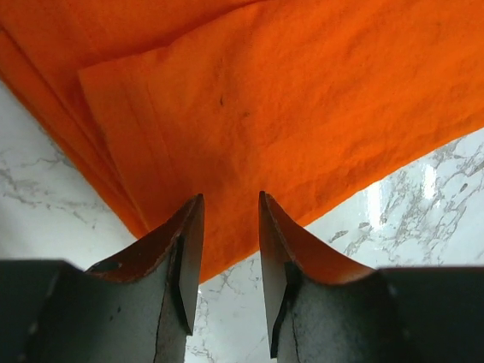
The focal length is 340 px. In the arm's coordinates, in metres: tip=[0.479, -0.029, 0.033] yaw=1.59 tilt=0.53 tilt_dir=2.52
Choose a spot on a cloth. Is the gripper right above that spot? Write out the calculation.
Cloth: pixel (227, 75)
Spot straight below the gripper: (221, 187)
Offset right in the image ≈ 0.004 m
Offset up in the image ≈ 0.052 m
Image right, in the arm's axes = (cos(yaw), sin(yaw)) = (cos(1.59), sin(1.59)) = (-0.019, 1.000)
Image up, in the arm's axes = (-sin(yaw), cos(yaw)) = (-1.000, -0.019)
Move = offset right * image right + offset up * image up = 0.004 * (-0.019, 1.000) + 0.052 * (-1.000, -0.019) = (-0.052, 0.003) m
Goal = tip + move = (0.479, -0.029) + (-0.052, 0.003) = (0.427, -0.026) m
Distance to move = sqrt((-0.052)^2 + 0.003^2) = 0.052 m
Lined up (within 0.02 m)? 0.052 >= 0.02, so no
